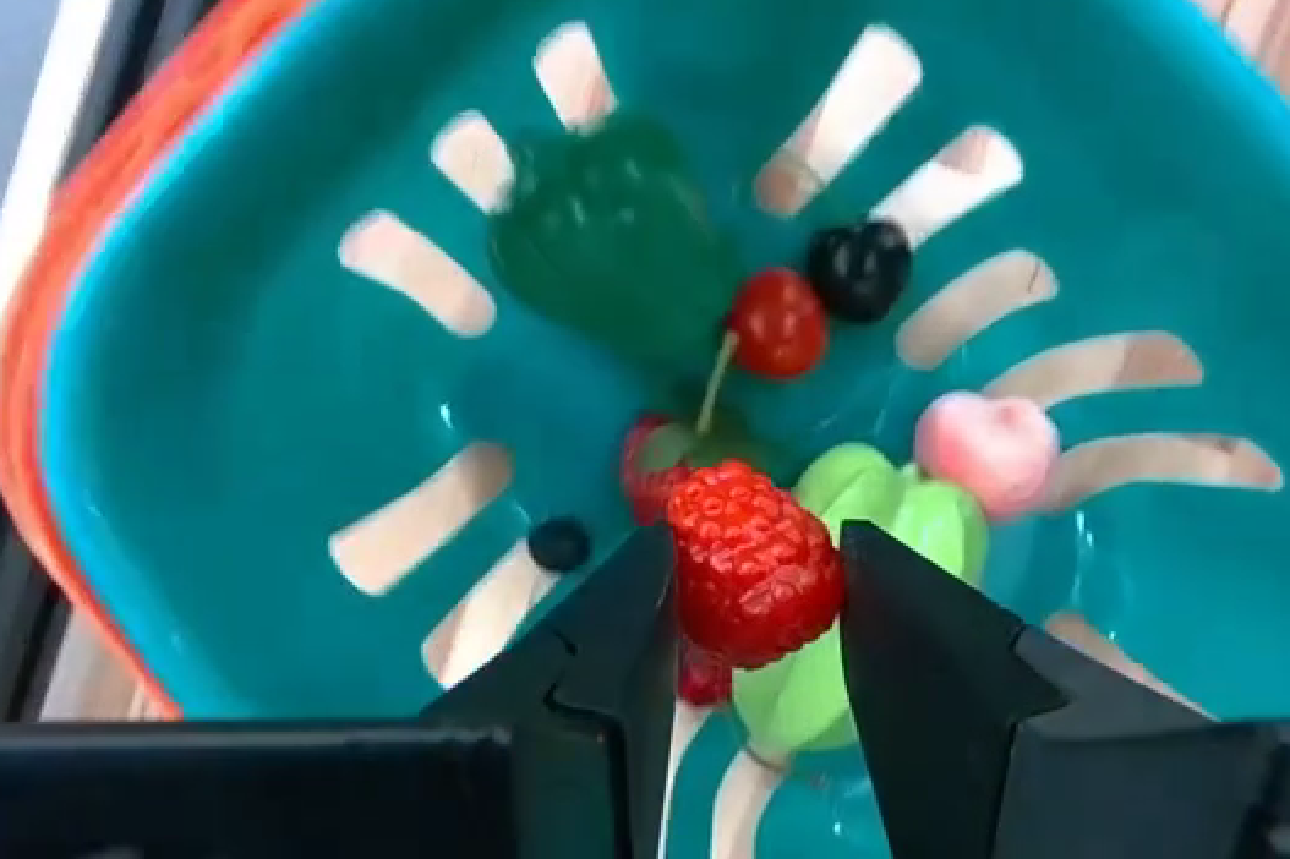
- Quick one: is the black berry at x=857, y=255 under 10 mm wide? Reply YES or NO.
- NO.
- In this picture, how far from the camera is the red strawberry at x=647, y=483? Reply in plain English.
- Around 174 mm.
